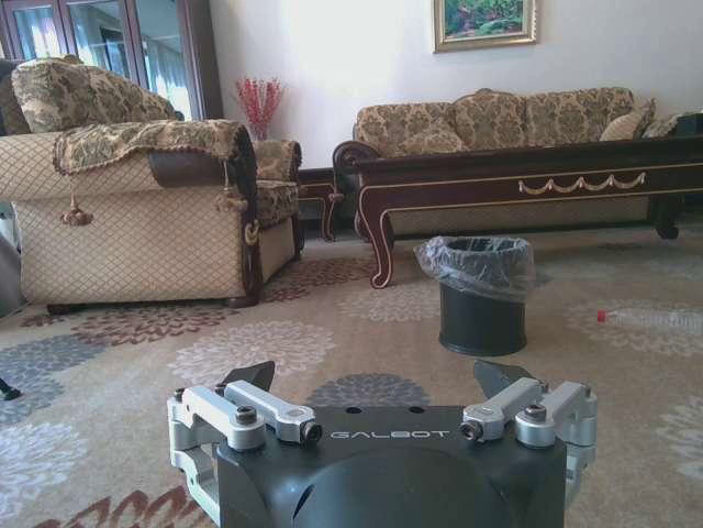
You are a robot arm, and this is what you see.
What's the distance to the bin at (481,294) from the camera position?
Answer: 3.4 feet
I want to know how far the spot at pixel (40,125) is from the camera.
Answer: 4.9 feet
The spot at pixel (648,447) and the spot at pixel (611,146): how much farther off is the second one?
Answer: 2.8 feet
